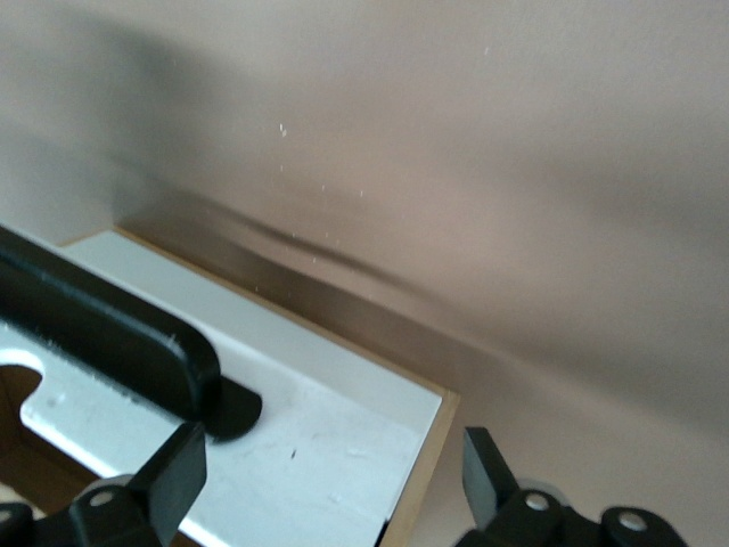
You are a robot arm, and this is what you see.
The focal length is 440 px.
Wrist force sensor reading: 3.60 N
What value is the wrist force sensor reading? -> The wrist force sensor reads 3.60 N.
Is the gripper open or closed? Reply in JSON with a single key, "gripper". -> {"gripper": "open"}
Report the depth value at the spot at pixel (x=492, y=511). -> Approximately 11.3 centimetres.
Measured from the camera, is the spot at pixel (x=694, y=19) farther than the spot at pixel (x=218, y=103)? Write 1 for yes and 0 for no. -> 0
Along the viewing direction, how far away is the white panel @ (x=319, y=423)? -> Approximately 25.8 centimetres.
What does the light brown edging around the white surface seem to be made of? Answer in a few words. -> Wood or wood-like board
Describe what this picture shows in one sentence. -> A close view of a white panel with light brown edges and a long black handle-like piece on it, beside a plain greyish-brown surface, with black gripper fingers at the bottom.
